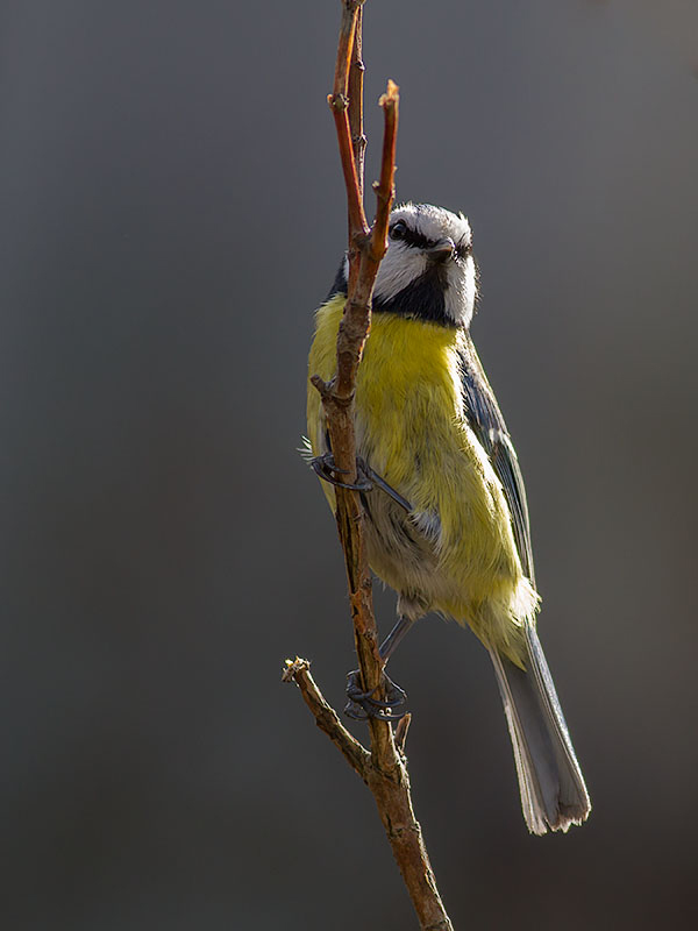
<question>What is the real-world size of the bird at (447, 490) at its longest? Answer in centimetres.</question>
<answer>It's about 11.0 cm long.</answer>
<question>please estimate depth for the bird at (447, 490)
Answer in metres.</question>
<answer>Close to 0.230 m.</answer>
